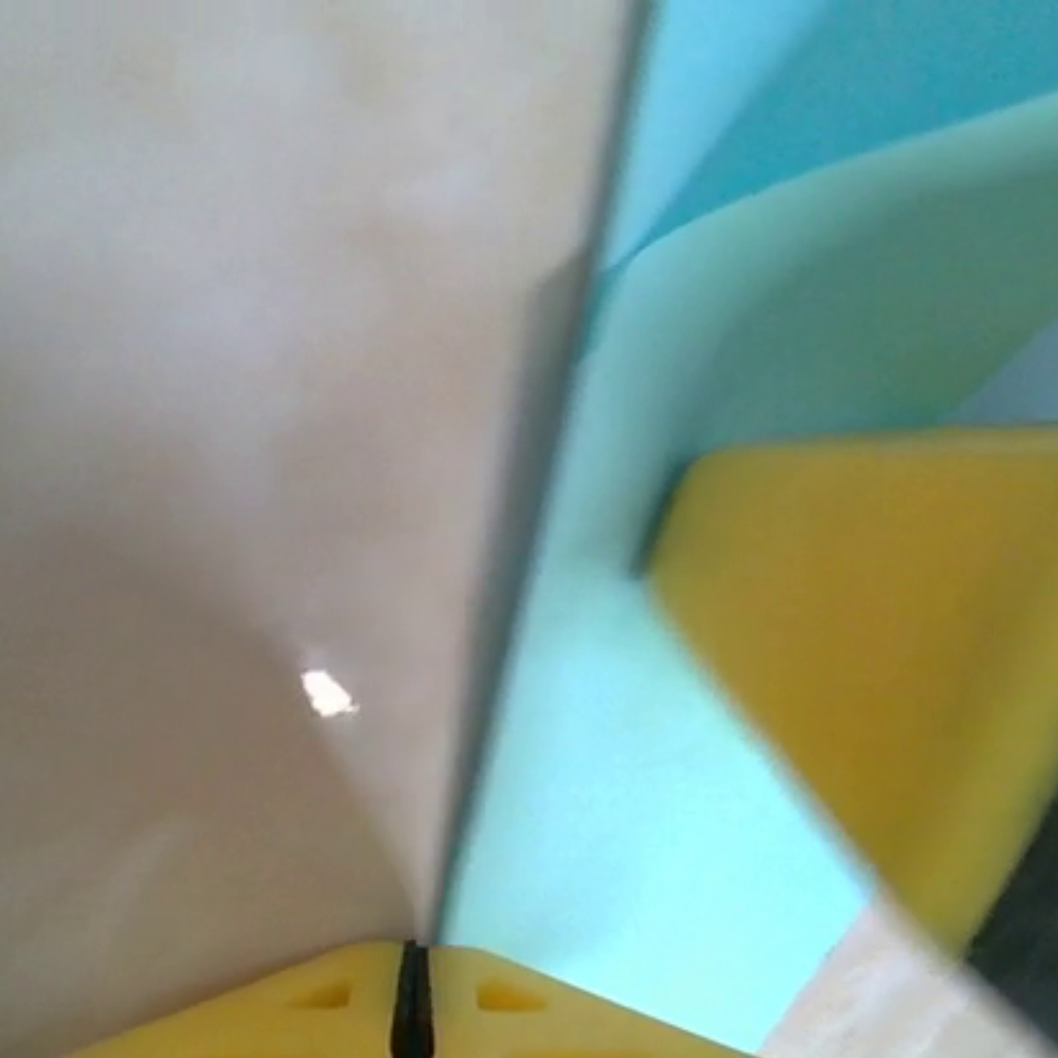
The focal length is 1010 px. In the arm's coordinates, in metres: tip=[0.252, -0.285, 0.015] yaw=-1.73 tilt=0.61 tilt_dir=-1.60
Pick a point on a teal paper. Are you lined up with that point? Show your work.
Teal paper: at (630, 774)
Where the gripper would land, going straight down: (406, 984)
Error right in the picture ≈ 0.027 m
Error up in the picture ≈ 0.014 m
Picture right, in the arm's axes = (cos(yaw), sin(yaw)) = (cos(-1.73), sin(-1.73)) = (-0.159, -0.987)
Picture up, in the arm's axes = (-sin(yaw), cos(yaw)) = (0.987, -0.159)
Move = error right × picture right + error up × picture up = 0.027 × (-0.159, -0.987) + 0.014 × (0.987, -0.159) = (0.010, -0.029) m
New position = tip + move = (0.252, -0.285) + (0.010, -0.029) = (0.262, -0.314) m
Length of the move = √(0.010² + (-0.029)²) = 0.031 m
Lined up (within 0.02 m)? 0.031 ≥ 0.02, so no
